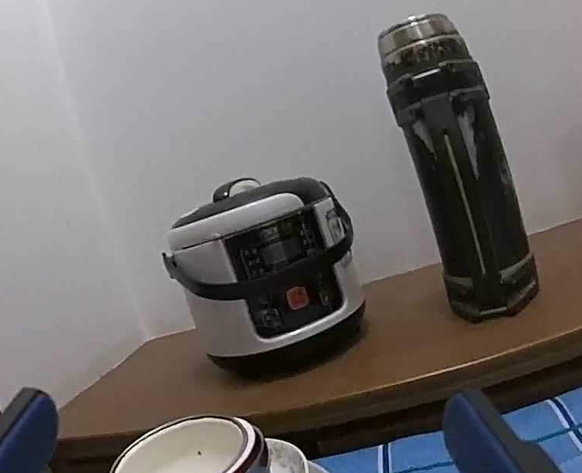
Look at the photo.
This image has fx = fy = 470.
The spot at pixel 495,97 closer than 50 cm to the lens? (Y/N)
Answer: N
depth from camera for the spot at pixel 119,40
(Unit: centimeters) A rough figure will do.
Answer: Roughly 81 cm
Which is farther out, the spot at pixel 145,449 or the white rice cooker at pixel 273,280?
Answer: The white rice cooker at pixel 273,280
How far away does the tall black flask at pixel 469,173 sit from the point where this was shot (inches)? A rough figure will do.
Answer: Roughly 17 in
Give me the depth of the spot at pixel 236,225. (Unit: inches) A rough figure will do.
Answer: Roughly 19 in
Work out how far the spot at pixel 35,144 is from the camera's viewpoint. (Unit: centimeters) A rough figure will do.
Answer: Roughly 69 cm
